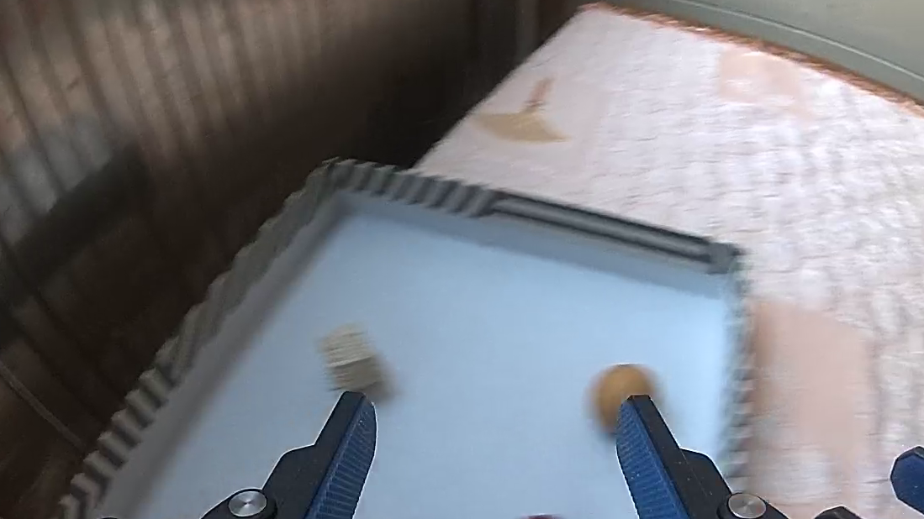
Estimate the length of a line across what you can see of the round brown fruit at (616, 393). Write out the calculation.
Actual span ≈ 2.5 cm
Edge pixels: (596, 412), (644, 368)
Span in pixels = sqrt((644 - 596)^2 + (412 - 368)^2) = 65 px
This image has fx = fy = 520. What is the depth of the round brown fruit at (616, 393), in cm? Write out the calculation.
Distance from the camera = focal length * actual span / span in pixels = 520 * 2.5 / 65 = 20.0 cm
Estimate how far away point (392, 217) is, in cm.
28.5
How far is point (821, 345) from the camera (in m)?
0.229
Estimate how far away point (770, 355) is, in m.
0.226
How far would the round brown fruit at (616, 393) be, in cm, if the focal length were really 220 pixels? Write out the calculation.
Distance from the camera = focal length * actual span / span in pixels = 220 * 2.5 / 65 = 8.5 cm
